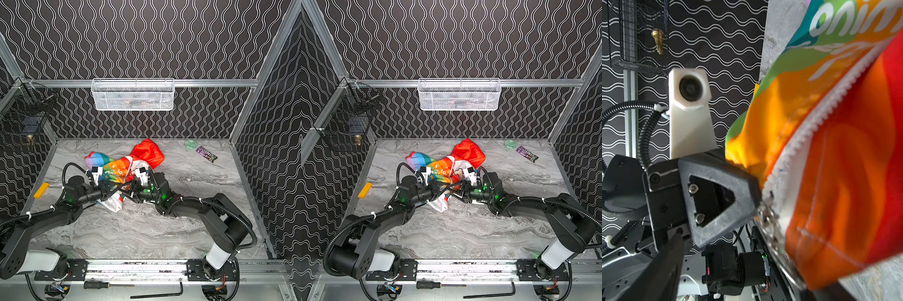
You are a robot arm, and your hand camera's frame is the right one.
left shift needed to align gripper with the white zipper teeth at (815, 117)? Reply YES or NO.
NO
